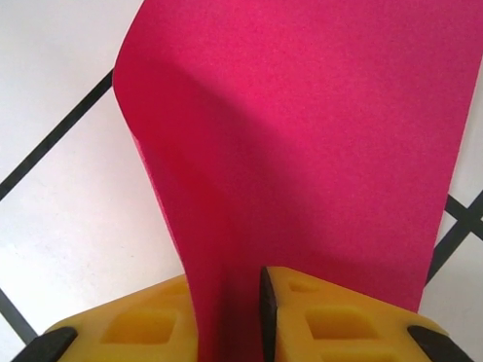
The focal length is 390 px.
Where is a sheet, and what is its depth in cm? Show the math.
Location: (329, 104)
Edges: (121, 112), (447, 194)
Size in the image = sqrt((447 - 121)**2 + (194 - 112)**2) = 336 px
Actual size ~ 9.0 cm
Distance = focal length * actual size / size in the image = 390 * 9.0 / 336 = 10.4 cm
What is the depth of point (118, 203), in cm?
10.7
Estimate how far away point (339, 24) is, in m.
0.108
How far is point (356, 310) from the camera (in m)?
0.070
